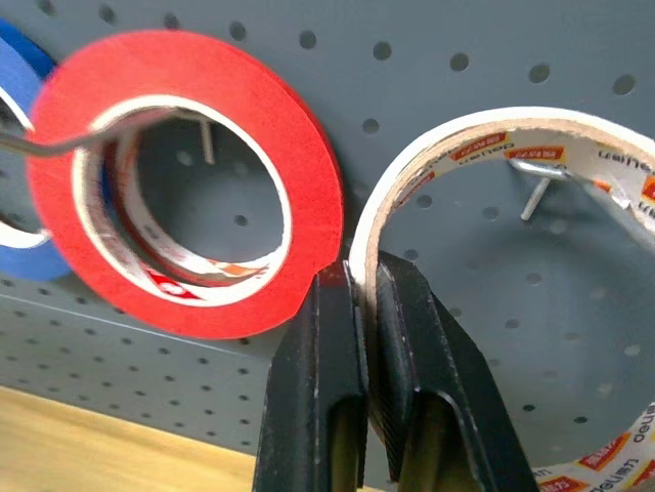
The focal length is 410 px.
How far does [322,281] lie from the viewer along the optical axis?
0.257ft

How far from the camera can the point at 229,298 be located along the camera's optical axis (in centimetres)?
15.8

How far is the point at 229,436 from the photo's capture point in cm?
26.7

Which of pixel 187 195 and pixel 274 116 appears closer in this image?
pixel 274 116

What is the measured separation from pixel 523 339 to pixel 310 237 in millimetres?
107

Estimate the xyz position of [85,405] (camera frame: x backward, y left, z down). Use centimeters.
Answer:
(-28.6, 16.9, 11.5)

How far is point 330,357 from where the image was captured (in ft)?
0.206

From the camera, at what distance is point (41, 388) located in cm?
28.9

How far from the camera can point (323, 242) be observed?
139 mm

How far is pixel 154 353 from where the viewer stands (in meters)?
0.239

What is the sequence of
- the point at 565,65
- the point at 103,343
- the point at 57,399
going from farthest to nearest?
the point at 57,399, the point at 103,343, the point at 565,65

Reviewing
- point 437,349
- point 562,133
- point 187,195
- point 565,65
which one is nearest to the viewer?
point 437,349

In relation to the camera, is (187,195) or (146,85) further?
(187,195)

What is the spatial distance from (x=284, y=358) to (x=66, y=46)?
0.498ft

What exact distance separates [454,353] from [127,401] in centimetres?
27.4

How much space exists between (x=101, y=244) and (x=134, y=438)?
18.6cm

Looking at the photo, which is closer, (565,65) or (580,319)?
(565,65)

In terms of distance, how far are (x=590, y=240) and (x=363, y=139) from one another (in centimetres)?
9.0

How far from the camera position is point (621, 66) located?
11.6 cm

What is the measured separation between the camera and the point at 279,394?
0.204 feet

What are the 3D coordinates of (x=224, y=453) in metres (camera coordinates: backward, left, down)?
(-0.271, 0.065, 0.141)

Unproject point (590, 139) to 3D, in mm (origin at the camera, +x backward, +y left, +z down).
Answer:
(-89, -60, -23)

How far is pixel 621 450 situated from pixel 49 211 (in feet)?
0.668
